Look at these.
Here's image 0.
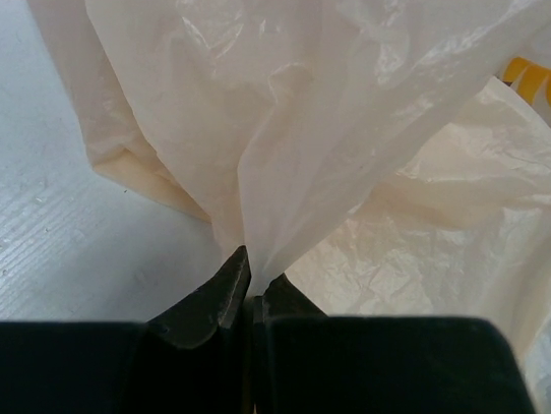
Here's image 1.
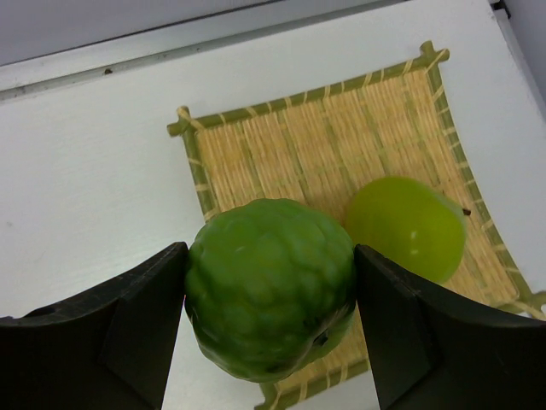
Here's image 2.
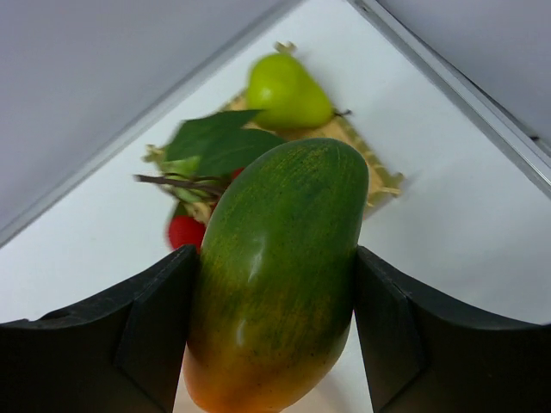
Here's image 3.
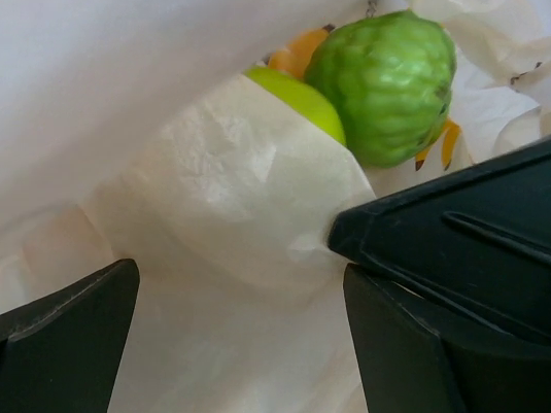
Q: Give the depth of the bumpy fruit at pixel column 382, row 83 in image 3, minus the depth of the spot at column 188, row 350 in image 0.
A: 14.1 cm
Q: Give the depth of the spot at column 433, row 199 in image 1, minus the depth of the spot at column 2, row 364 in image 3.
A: 13.1 cm
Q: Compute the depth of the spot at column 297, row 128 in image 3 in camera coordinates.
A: 13.2 cm
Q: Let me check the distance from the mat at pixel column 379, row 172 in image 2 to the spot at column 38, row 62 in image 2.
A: 37.2 cm
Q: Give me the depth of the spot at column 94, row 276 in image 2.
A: 44.9 cm
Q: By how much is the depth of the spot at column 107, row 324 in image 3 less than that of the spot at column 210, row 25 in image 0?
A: 4.7 cm
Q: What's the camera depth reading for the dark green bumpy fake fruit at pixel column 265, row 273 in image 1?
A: 10.8 cm
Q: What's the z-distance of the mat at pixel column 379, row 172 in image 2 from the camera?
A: 33.6 cm
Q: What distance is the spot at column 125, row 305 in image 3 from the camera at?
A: 13.7 cm
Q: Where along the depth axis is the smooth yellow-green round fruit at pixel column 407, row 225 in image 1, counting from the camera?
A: 19.4 cm
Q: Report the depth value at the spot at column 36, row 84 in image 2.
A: 37.0 cm
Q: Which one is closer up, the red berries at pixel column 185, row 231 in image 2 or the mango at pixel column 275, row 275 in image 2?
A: the mango
